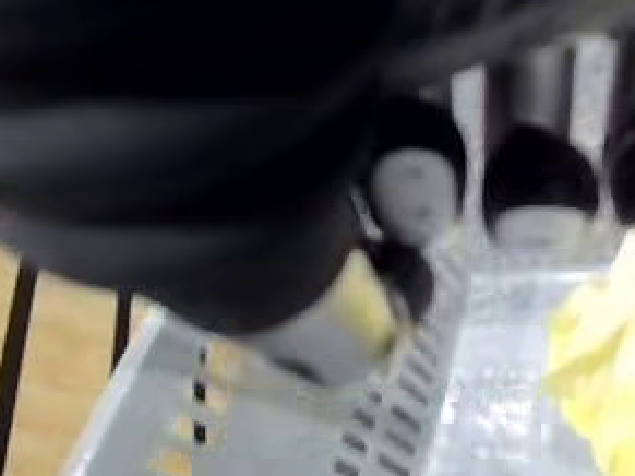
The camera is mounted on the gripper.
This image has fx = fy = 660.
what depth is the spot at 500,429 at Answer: Roughly 32.9 cm.
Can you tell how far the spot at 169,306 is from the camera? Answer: Roughly 8.1 cm.
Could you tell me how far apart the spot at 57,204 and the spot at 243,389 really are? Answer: Roughly 21.0 cm.
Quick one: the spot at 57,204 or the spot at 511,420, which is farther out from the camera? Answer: The spot at 511,420.
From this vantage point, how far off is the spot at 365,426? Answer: Roughly 31.8 cm.
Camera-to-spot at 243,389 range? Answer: Roughly 26.5 cm.
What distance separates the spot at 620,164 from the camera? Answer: Roughly 10.7 cm.
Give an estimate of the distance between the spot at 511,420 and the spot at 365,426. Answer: Roughly 7.6 cm.
